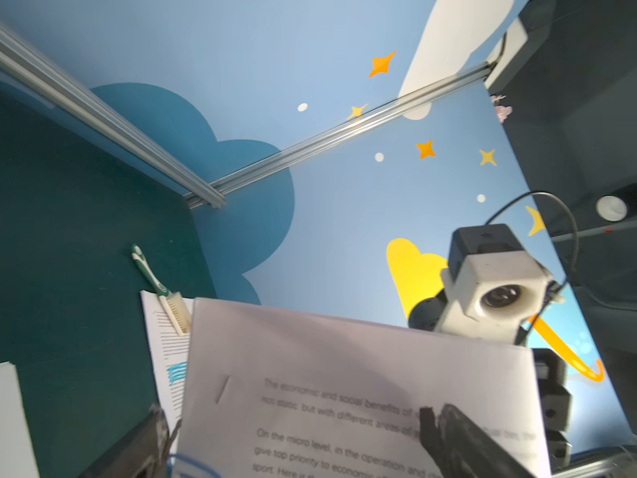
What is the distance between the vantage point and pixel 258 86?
53.9 centimetres

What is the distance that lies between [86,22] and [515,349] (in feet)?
1.707

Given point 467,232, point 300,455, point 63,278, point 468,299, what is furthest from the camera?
point 63,278

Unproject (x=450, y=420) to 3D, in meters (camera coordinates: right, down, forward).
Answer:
(0.042, 0.054, 0.084)

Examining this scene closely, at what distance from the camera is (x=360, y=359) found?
11.2 cm

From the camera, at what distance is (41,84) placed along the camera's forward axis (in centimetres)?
32.1

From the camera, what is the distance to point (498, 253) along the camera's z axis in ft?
0.508

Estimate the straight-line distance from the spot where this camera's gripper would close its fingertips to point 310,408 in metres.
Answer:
0.018

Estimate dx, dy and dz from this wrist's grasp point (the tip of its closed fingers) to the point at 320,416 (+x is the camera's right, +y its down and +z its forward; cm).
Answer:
(0.6, 1.1, 1.5)

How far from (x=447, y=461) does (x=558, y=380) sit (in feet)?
0.520

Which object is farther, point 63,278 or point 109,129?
point 109,129

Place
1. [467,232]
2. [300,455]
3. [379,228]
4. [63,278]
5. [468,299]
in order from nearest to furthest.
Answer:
[300,455] < [468,299] < [467,232] < [63,278] < [379,228]

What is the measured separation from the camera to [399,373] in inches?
4.34

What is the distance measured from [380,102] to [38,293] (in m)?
0.797

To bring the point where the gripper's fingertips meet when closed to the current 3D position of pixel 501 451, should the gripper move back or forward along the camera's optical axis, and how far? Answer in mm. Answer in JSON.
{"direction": "back", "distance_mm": 20}

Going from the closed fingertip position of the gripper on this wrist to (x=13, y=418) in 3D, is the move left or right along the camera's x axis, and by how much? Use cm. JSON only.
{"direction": "left", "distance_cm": 28.7}

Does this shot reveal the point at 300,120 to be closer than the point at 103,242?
No

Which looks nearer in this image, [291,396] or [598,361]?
[291,396]

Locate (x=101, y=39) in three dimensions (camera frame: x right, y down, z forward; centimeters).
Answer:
(-28.7, -24.5, 35.7)

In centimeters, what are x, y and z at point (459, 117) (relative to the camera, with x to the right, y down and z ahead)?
(40.0, -32.1, 81.9)

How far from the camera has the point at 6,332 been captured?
0.249 meters

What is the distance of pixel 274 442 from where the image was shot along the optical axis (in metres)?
0.103

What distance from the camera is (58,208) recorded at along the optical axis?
362 mm

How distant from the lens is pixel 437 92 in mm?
802

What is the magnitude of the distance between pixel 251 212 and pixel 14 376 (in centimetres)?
60.1

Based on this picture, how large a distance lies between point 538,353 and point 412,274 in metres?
0.586
